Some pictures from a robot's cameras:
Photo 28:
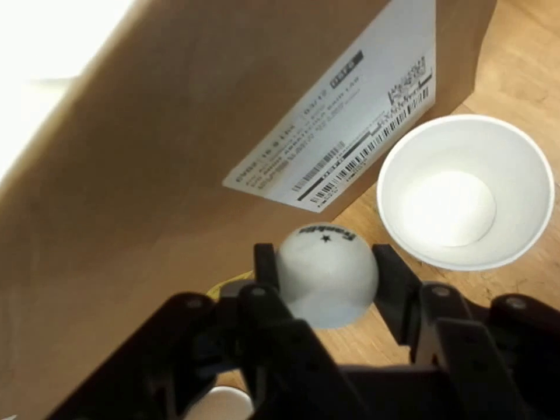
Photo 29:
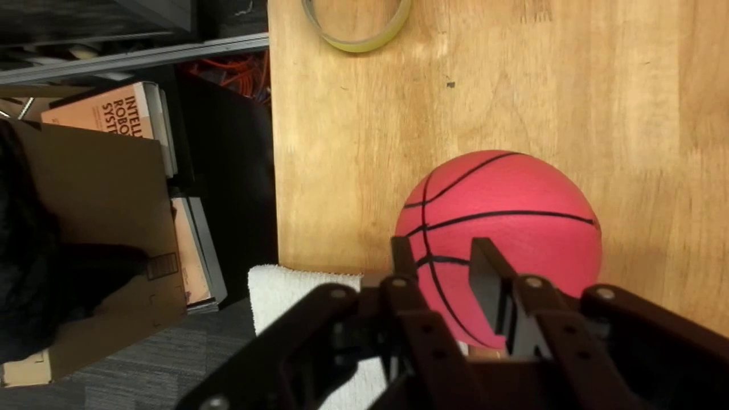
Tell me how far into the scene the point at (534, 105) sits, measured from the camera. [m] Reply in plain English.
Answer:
Looking through the camera, the point at (534, 105) is about 0.303 m away.
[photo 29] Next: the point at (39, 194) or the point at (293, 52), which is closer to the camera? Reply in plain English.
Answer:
Between the point at (39, 194) and the point at (293, 52), the lens is nearest to the point at (293, 52).
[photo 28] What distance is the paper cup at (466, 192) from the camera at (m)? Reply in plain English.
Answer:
Measured from the camera, the paper cup at (466, 192) is 0.322 m away.
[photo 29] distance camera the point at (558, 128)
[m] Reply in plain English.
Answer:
The range from the camera to the point at (558, 128) is 0.300 m.
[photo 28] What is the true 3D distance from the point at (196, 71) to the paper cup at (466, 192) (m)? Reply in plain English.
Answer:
The actual distance between the point at (196, 71) and the paper cup at (466, 192) is close to 0.270 m.
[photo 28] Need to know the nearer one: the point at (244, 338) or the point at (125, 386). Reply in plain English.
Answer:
Of the point at (244, 338) and the point at (125, 386), the one in front from the camera's view is the point at (125, 386).
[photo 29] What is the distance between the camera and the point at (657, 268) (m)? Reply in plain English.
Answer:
The camera sees the point at (657, 268) at a depth of 0.289 m.
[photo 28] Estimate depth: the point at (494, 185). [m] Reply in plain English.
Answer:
From the lens, the point at (494, 185) is about 0.305 m away.
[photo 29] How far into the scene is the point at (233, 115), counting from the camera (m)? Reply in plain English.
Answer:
The camera depth at the point at (233, 115) is 0.963 m.
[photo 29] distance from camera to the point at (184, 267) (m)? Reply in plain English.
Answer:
From where the picture was taken, the point at (184, 267) is about 0.766 m away.
